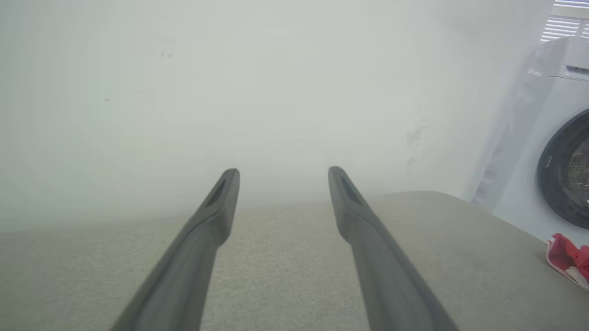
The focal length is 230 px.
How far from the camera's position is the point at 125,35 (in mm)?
395

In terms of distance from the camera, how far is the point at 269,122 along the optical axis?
547 mm

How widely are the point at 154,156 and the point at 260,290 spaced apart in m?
0.38

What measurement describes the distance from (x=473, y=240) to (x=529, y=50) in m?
0.91

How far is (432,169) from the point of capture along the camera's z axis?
84.0 cm

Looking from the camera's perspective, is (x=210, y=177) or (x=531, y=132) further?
(x=531, y=132)

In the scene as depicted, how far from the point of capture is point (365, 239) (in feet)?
0.22

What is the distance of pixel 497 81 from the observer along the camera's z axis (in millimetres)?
809

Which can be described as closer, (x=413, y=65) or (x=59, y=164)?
(x=59, y=164)

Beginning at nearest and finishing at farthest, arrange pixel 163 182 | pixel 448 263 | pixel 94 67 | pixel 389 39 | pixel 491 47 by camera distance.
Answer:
pixel 448 263 < pixel 94 67 < pixel 163 182 < pixel 389 39 < pixel 491 47

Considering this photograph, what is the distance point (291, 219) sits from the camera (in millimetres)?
394

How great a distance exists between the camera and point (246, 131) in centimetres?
53.3

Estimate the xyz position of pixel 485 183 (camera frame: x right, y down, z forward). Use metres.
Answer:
(0.848, 0.120, 0.980)

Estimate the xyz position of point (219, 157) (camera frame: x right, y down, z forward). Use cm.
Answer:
(-17.6, 0.2, 52.8)

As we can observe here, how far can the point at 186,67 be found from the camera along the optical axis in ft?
1.47

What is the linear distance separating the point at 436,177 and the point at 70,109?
3.566 feet

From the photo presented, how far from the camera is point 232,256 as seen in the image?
29.1 cm

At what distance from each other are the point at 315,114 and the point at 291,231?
328 millimetres

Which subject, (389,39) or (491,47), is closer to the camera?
(389,39)

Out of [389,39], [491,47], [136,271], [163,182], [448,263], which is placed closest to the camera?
[136,271]

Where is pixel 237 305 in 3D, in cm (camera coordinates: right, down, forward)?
(-5.9, 15.3, 22.8)

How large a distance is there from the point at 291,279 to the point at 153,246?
0.19m

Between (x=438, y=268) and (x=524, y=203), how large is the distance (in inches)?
37.54
